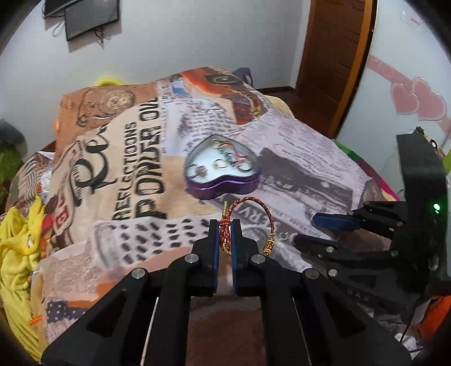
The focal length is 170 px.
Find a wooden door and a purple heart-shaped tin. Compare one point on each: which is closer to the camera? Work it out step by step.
Wooden door: at (335, 56), depth ≈ 116.3 cm
Purple heart-shaped tin: at (223, 186), depth ≈ 22.1 cm
Depths: 22.1 < 116.3
Answer: purple heart-shaped tin
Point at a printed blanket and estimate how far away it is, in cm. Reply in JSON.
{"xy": [127, 169], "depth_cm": 23.6}
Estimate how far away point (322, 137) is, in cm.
34.2
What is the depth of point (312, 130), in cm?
36.1
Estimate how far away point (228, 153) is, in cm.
25.4
